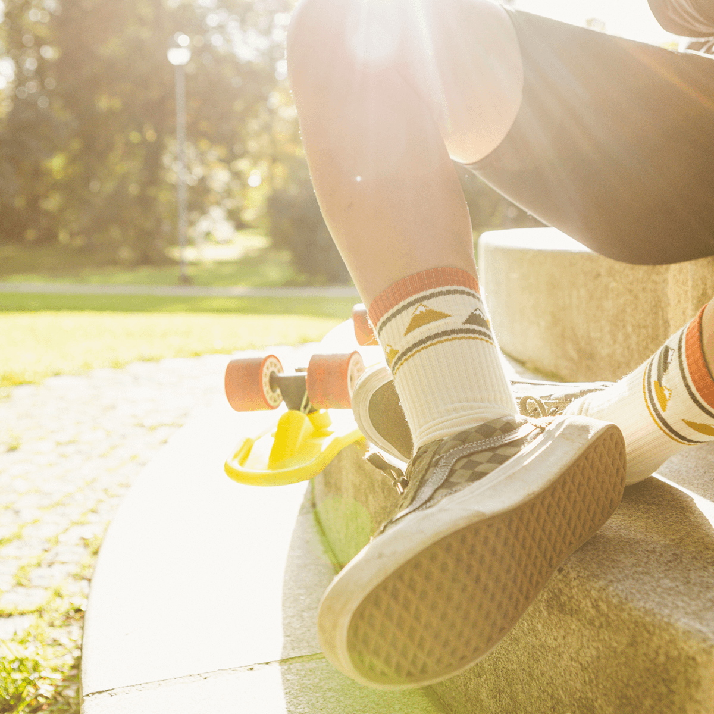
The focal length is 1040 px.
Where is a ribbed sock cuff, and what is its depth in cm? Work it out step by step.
Location: (417, 288)
Edge pixels: (370, 306), (470, 273)
Span in pixels = √((470 - 370)² + (306 - 273)²) = 105 px
True span ≈ 8.9 cm
Distance from the camera = focal length × true span / span in pixels = 1040 × 8.9 / 105 = 88.2 cm
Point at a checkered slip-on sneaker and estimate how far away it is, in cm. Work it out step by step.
Location: (470, 547)
Edge pixels: (339, 669), (604, 422)
Span in pixels = √((604 - 339)² + (669 - 422)²) = 362 px
True span ≈ 26.2 cm
Distance from the camera = focal length × true span / span in pixels = 1040 × 26.2 / 362 = 75.3 cm
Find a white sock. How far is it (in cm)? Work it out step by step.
Location: (440, 353)
Edge pixels: (415, 273), (466, 428)
Span in pixels = √((466 - 415)² + (428 - 273)²) = 163 px
True span ≈ 13.6 cm
Distance from the camera = focal length × true span / span in pixels = 1040 × 13.6 / 163 = 86.8 cm
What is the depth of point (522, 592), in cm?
75.8
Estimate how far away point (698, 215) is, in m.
1.046
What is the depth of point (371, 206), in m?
0.880
